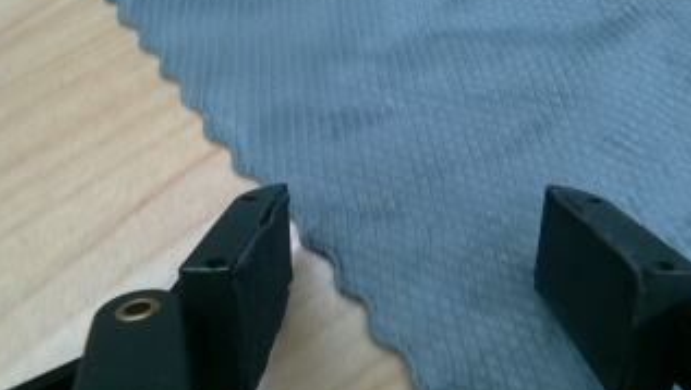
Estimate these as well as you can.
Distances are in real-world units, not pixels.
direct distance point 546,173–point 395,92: 5 cm.
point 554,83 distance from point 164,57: 11 cm.
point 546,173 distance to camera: 12 cm.
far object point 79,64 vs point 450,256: Point 79,64.
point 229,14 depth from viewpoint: 15 cm.
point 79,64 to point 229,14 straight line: 5 cm.
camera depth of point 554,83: 13 cm.
